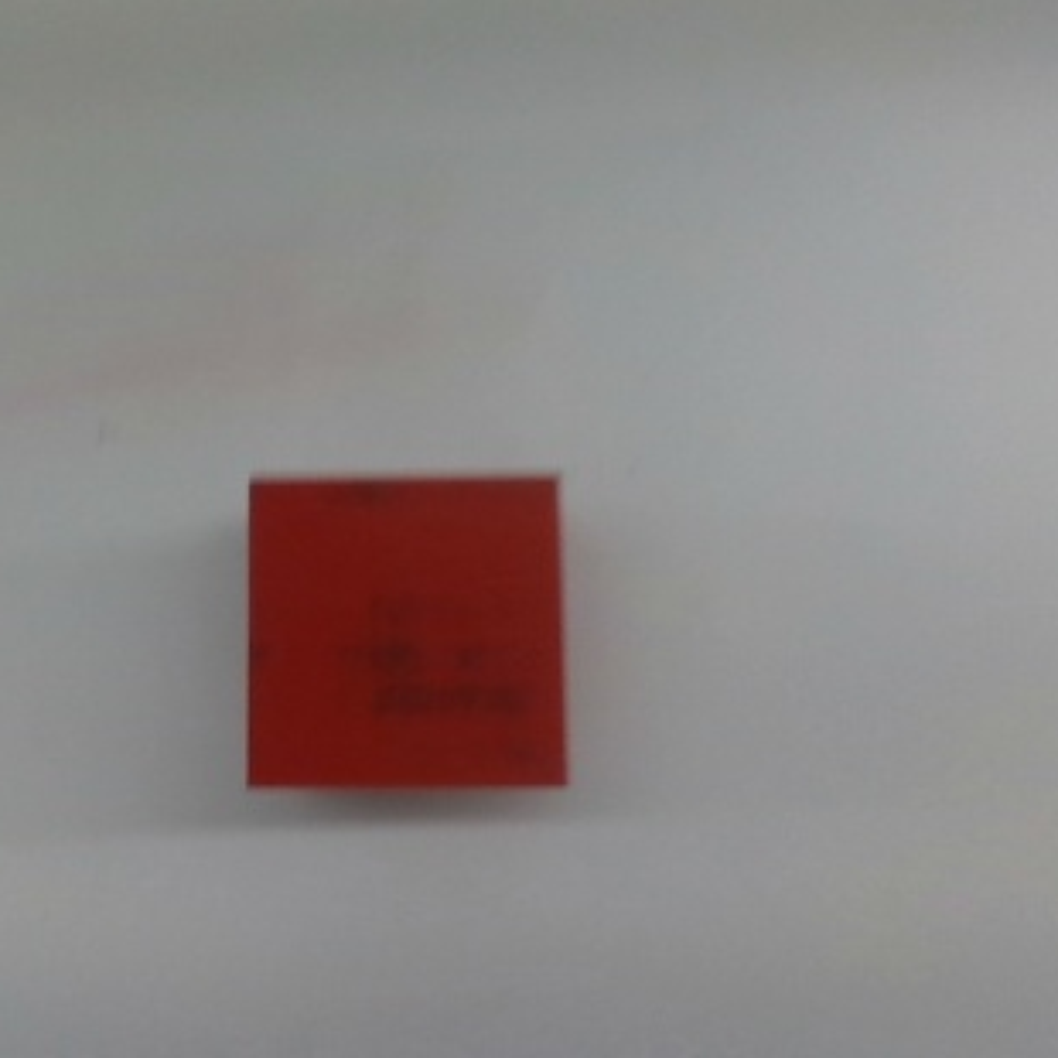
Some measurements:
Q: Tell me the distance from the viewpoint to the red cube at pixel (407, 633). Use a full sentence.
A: The camera's distance to the red cube at pixel (407, 633) comes out to 10.2 in.
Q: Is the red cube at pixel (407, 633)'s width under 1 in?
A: Nope
